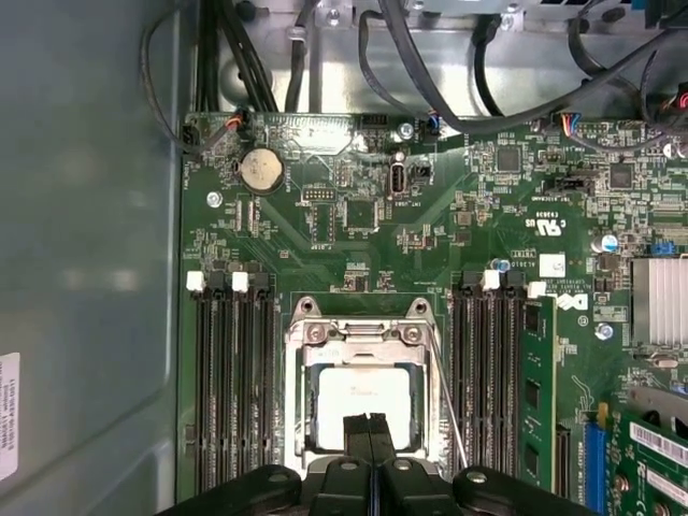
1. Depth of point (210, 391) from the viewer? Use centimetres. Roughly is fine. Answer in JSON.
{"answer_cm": 21}
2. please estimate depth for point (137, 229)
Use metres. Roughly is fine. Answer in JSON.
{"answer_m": 0.17}
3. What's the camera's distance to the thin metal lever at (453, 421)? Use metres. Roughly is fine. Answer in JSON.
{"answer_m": 0.21}
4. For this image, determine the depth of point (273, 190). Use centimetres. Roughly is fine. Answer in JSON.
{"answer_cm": 21}
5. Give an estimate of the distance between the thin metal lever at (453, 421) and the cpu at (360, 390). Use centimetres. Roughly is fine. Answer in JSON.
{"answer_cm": 5}
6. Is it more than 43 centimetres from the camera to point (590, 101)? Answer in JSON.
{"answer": false}
